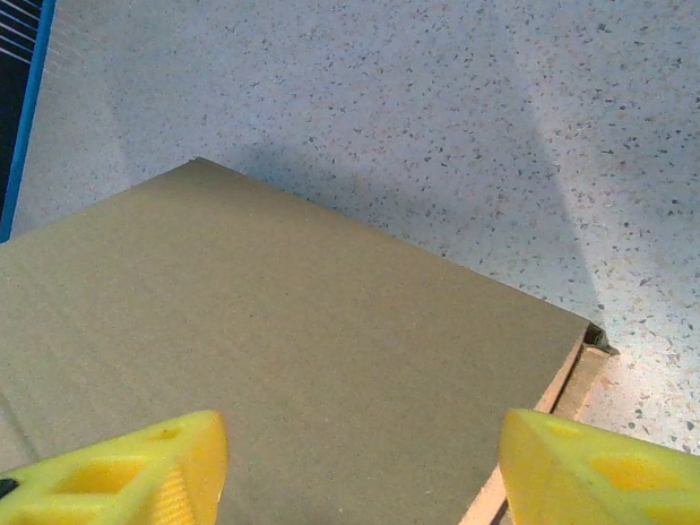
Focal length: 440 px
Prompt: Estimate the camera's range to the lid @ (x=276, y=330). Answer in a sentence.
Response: The depth of the lid @ (x=276, y=330) is 6.8 inches.

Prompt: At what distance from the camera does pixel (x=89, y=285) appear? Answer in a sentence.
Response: Pixel (x=89, y=285) sits 8.0 inches from the camera.

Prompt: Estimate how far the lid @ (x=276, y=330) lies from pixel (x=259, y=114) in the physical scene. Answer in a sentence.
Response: A string stretched from pixel (x=259, y=114) to the lid @ (x=276, y=330) would measure 9.7 inches.

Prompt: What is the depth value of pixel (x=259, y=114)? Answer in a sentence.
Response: The distance from the camera to pixel (x=259, y=114) is 14.3 inches.

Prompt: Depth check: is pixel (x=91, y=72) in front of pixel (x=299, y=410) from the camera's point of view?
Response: No

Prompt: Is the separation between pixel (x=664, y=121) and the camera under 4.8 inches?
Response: No

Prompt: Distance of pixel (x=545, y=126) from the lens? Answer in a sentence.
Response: The distance from the camera to pixel (x=545, y=126) is 9.2 inches.

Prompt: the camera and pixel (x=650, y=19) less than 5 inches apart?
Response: No

